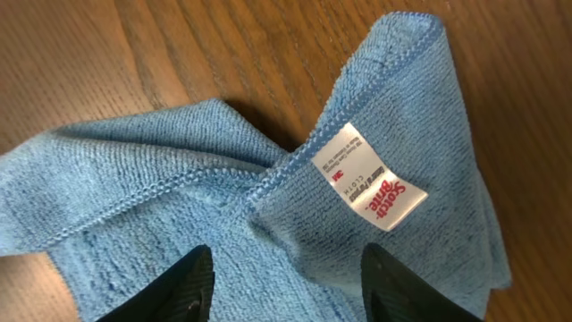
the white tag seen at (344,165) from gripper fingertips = 49 millimeters.
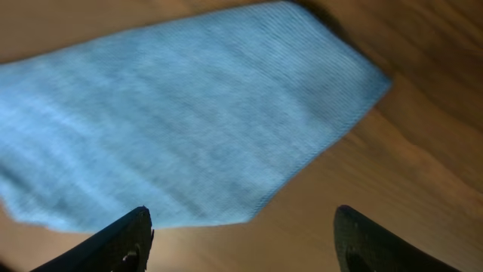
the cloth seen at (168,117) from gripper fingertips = 121 millimeters.
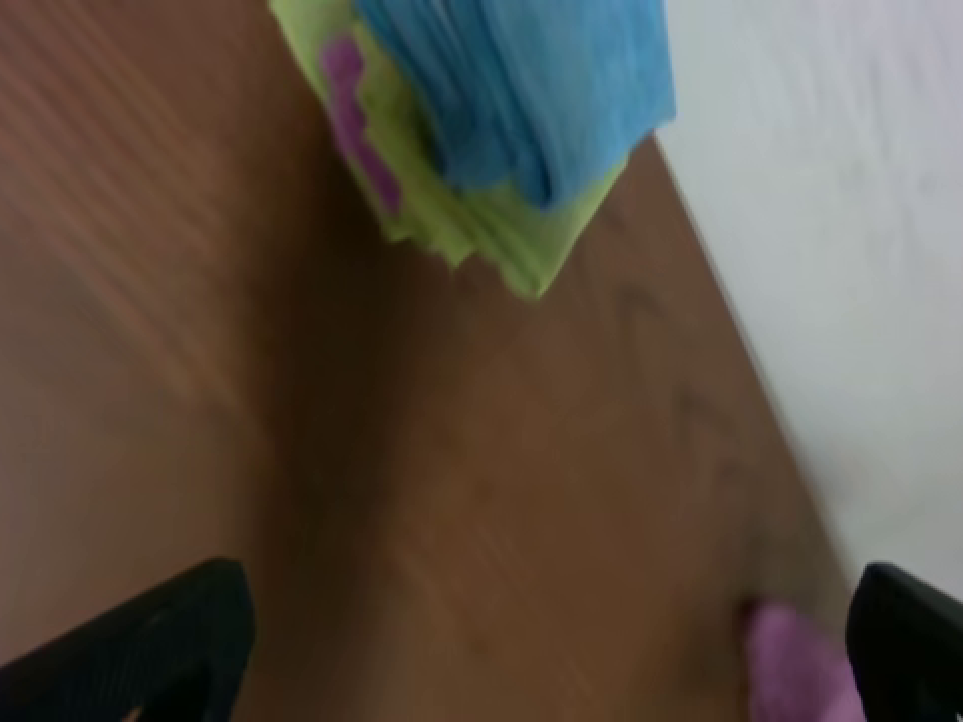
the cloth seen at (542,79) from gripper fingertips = 226 millimeters.
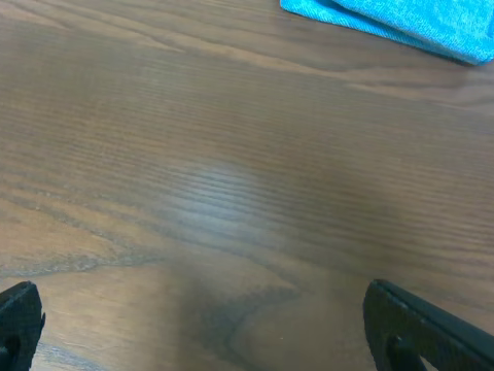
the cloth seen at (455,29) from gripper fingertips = 349 millimeters.
